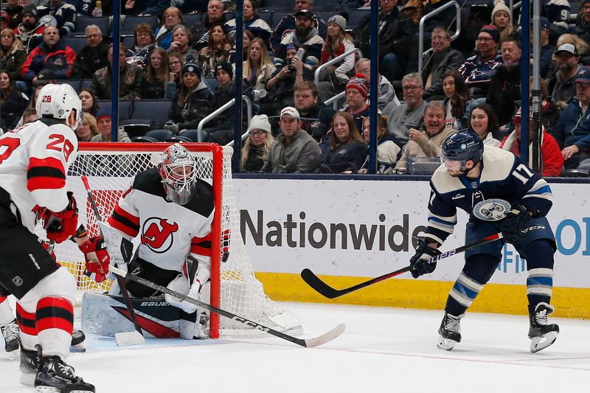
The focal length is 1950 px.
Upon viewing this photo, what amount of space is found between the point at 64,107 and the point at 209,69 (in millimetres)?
8220

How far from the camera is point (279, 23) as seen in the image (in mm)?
14797

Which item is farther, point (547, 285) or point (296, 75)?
point (296, 75)

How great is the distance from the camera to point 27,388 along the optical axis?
671 centimetres

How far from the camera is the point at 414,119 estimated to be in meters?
12.1

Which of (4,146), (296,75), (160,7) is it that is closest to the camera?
(4,146)

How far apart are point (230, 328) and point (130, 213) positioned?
79cm

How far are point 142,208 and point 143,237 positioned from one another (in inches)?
5.8

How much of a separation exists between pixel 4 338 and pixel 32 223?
6.03 ft

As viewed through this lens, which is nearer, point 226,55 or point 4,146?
point 4,146

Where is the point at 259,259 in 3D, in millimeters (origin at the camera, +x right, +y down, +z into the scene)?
(-224, 397, 12172)

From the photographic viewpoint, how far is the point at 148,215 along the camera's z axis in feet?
29.9

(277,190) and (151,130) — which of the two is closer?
(277,190)

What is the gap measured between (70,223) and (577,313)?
14.8ft

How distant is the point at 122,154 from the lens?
33.2ft

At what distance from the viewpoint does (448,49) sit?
13.2 meters

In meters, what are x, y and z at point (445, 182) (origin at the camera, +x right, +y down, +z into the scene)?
(0.68, -0.06, 8.87)

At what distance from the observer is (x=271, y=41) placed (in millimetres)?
14750

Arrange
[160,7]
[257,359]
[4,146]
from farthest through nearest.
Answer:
1. [160,7]
2. [257,359]
3. [4,146]

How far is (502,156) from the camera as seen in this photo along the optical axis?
874 centimetres

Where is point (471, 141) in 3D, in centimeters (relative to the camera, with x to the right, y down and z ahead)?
(77, -24, 851)

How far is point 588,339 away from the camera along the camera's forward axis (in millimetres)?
9406

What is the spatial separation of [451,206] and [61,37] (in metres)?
9.12
